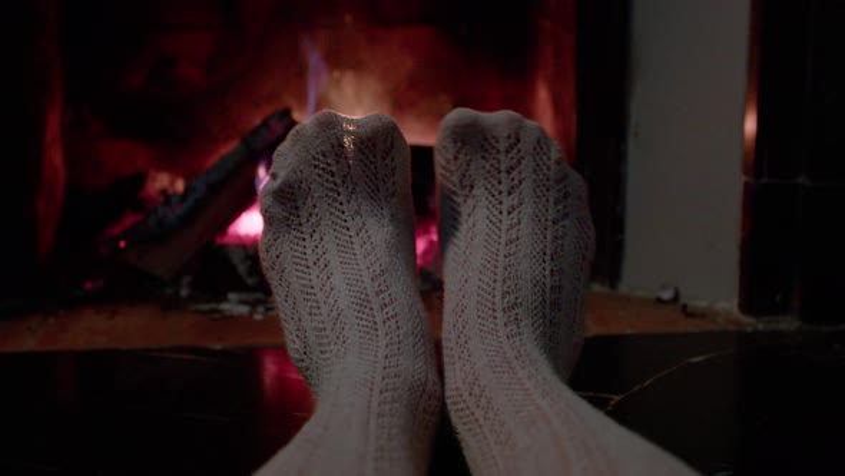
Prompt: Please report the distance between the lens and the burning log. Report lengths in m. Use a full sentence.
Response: The burning log is at a depth of 1.69 metres.

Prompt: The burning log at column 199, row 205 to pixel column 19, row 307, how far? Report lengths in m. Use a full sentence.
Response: Pixel column 19, row 307 lies at a distance from the burning log at column 199, row 205 of about 0.25 metres.

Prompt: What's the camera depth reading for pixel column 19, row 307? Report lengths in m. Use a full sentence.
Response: The distance from the camera to pixel column 19, row 307 is 1.58 metres.

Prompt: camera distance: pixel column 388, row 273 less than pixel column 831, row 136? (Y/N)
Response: Y.

